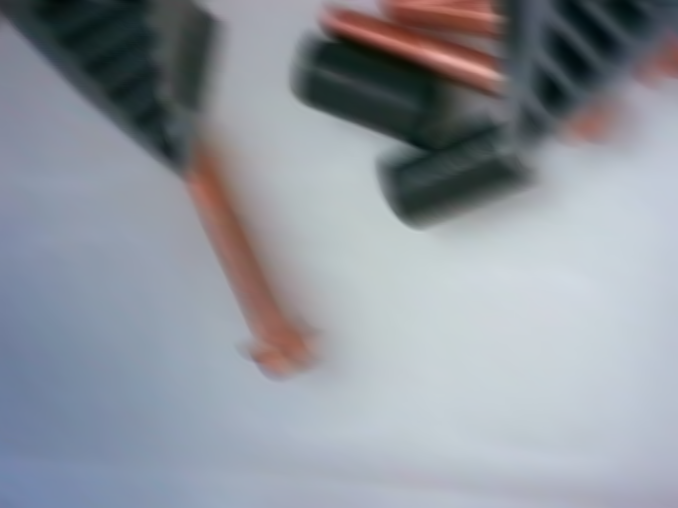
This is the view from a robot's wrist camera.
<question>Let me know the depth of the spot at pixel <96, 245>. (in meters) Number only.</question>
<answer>0.219</answer>
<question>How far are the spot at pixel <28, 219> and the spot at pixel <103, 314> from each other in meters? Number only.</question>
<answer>0.054</answer>
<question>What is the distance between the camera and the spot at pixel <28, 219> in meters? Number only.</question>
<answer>0.216</answer>
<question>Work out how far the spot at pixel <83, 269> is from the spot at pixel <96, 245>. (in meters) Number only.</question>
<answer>0.012</answer>
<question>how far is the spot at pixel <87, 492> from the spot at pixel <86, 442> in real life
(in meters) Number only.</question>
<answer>0.021</answer>
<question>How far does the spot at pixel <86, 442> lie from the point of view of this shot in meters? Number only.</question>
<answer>0.210</answer>
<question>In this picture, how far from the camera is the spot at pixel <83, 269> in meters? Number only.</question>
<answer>0.217</answer>
